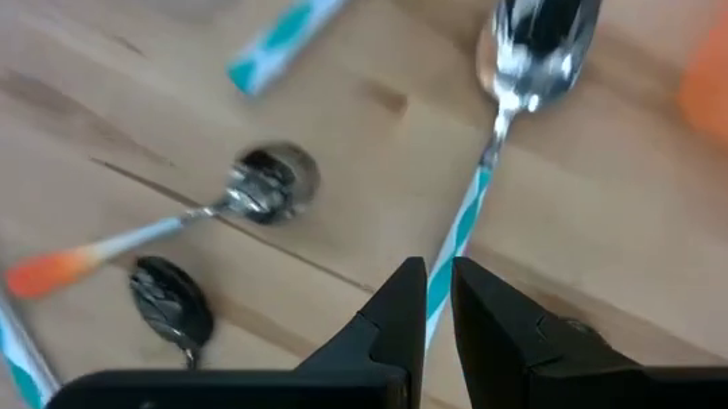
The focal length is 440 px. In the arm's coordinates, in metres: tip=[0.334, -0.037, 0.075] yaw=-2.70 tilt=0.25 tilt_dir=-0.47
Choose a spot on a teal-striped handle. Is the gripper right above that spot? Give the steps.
Teal-striped handle: at (457, 240)
Where the gripper would land: (458, 216)
Error right in the picture: about -0.001 m
Error up in the picture: about -0.011 m
Picture right, in the arm's axes = (cos(yaw), sin(yaw)) = (cos(-2.70), sin(-2.70)) = (-0.904, -0.427)
Picture up, in the arm's axes = (-sin(yaw), cos(yaw)) = (0.427, -0.904)
Move = error right * picture right + error up * picture up = -0.001 * (-0.904, -0.427) + (-0.011) * (0.427, -0.904) = (-0.004, 0.010) m
Target = tip + move = (0.334, -0.037) + (-0.004, 0.010) = (0.330, -0.027) m
Length of the move = sqrt((-0.004)^2 + 0.010^2) = 0.011 m
Lined up (within 0.02 m)? 0.011 < 0.02, so yes
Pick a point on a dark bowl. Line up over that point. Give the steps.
Dark bowl: at (171, 301)
Where the gripper would land: (458, 216)
Error right in the picture: about -0.123 m
Error up in the picture: about -0.038 m
Picture right, in the arm's axes = (cos(yaw), sin(yaw)) = (cos(-2.70), sin(-2.70)) = (-0.904, -0.427)
Picture up, in the arm's axes = (-sin(yaw), cos(yaw)) = (0.427, -0.904)
Move = error right * picture right + error up * picture up = -0.123 * (-0.904, -0.427) + (-0.038) * (0.427, -0.904) = (0.095, 0.087) m
Target = tip + move = (0.334, -0.037) + (0.095, 0.087) = (0.429, 0.050) m
Length of the move = sqrt(0.095^2 + 0.087^2) = 0.129 m
Lined up already (within 0.02 m)? 0.129 >= 0.02, so no
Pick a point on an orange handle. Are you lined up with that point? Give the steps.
Orange handle: at (178, 222)
Where the gripper would land: (458, 216)
Error right in the picture: about -0.129 m
Error up in the picture: about -0.006 m
Picture right, in the arm's axes = (cos(yaw), sin(yaw)) = (cos(-2.70), sin(-2.70)) = (-0.904, -0.427)
Picture up, in the arm's axes = (-sin(yaw), cos(yaw)) = (0.427, -0.904)
Move = error right * picture right + error up * picture up = -0.129 * (-0.904, -0.427) + (-0.006) * (0.427, -0.904) = (0.114, 0.061) m
Target = tip + move = (0.334, -0.037) + (0.114, 0.061) = (0.448, 0.024) m
Length of the move = sqrt(0.114^2 + 0.061^2) = 0.129 m
Lined up (within 0.02 m)? 0.129 >= 0.02, so no
